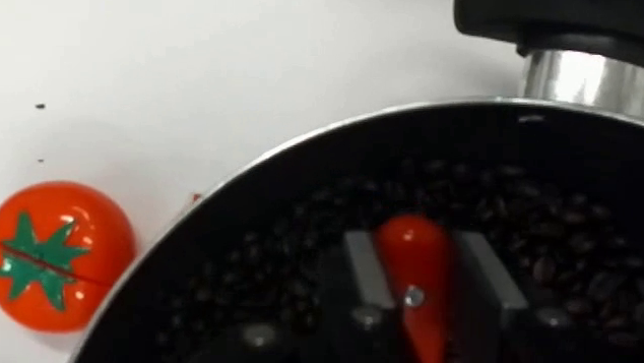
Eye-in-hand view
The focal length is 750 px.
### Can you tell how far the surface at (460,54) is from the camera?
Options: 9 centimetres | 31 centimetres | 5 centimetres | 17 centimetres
31 centimetres

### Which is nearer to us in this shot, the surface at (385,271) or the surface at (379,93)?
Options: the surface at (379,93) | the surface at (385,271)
the surface at (385,271)

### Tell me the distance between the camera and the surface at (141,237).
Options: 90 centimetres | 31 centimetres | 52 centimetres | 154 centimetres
31 centimetres

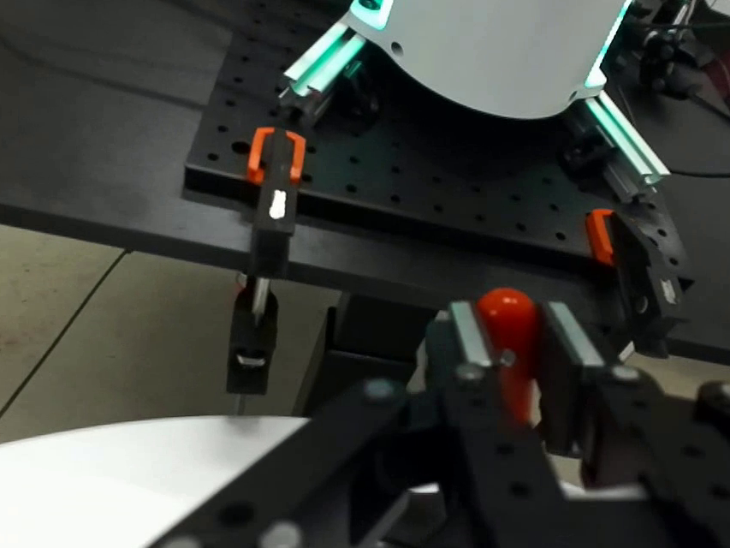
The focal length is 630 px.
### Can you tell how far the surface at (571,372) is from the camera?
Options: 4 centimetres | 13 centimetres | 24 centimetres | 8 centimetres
13 centimetres

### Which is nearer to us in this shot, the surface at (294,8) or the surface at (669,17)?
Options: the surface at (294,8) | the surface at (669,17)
the surface at (294,8)

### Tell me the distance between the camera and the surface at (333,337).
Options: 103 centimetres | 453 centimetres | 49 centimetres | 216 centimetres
49 centimetres

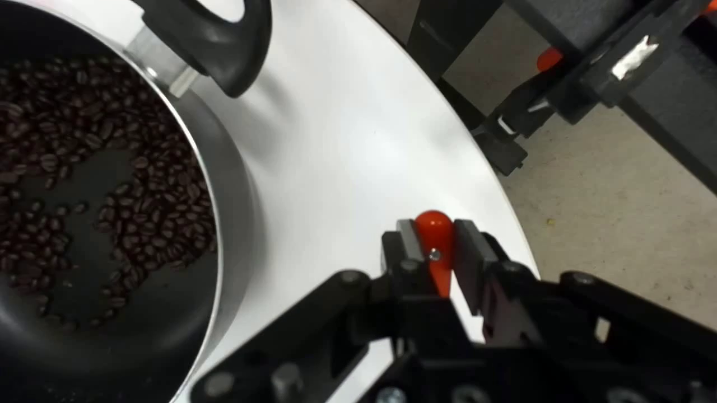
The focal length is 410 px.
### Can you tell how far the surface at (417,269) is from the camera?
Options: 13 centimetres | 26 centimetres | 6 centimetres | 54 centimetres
13 centimetres

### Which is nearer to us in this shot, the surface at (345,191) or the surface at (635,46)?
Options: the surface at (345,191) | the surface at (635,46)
the surface at (635,46)

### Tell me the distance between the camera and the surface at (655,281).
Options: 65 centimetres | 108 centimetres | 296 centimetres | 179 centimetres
108 centimetres

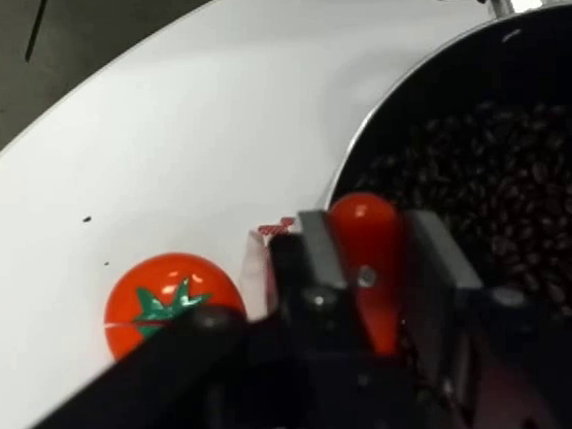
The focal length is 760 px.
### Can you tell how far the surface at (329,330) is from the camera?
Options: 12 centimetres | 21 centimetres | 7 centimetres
12 centimetres

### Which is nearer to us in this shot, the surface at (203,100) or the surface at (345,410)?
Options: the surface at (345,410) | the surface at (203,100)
the surface at (345,410)

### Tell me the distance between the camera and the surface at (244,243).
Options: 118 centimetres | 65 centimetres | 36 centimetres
36 centimetres

